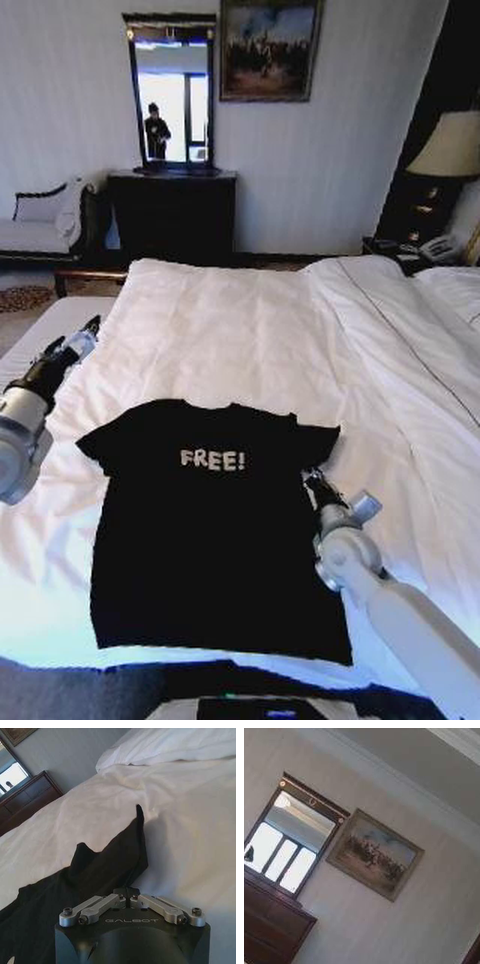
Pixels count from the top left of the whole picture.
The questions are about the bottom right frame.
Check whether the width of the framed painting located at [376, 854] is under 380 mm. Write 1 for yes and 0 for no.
0
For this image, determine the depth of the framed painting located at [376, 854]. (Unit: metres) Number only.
3.543
